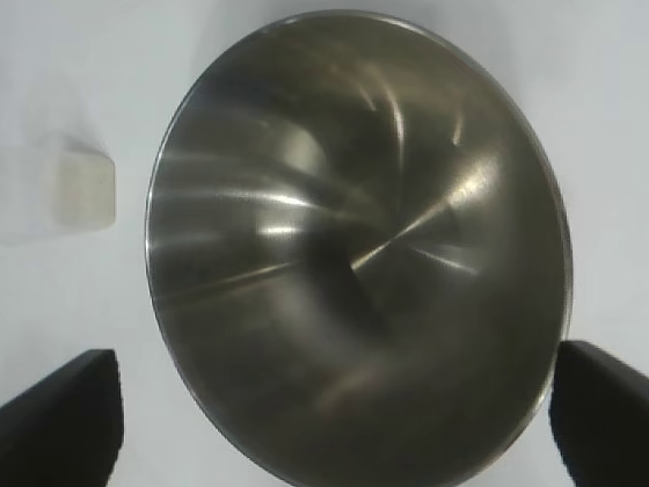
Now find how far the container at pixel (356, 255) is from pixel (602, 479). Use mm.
232 mm
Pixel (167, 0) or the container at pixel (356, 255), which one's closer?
The container at pixel (356, 255)
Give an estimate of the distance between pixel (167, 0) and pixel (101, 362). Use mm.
361 mm
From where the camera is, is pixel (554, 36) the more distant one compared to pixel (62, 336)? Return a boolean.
False
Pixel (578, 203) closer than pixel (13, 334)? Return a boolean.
True
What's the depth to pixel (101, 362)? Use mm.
111 mm
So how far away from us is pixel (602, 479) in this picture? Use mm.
105 mm
